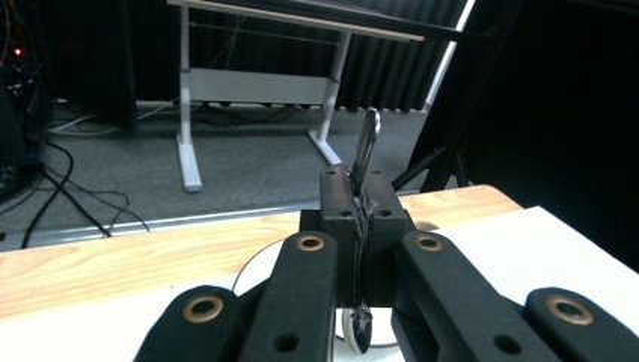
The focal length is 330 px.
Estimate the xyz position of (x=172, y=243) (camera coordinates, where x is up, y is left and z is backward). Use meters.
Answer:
(-0.069, 0.164, -0.364)

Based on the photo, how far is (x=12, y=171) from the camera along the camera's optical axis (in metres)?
1.150

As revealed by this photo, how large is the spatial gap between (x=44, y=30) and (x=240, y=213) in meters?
1.121

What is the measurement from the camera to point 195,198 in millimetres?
1342

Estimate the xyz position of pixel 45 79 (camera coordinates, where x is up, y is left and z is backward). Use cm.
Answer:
(45.3, 121.5, -144.0)

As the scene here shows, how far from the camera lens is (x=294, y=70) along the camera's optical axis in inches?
72.21

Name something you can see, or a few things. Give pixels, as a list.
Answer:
- spoon (365,151)

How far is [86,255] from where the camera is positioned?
12.91 inches

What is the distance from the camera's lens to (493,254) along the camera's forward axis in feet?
1.452

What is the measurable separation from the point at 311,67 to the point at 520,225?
1575 millimetres

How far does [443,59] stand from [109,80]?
2313 mm

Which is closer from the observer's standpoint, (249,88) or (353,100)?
(249,88)

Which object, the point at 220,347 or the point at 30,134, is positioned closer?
the point at 220,347

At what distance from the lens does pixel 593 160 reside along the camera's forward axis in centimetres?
101.9

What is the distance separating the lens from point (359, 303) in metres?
0.087

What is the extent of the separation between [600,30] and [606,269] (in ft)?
2.936

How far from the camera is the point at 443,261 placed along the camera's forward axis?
6.8cm
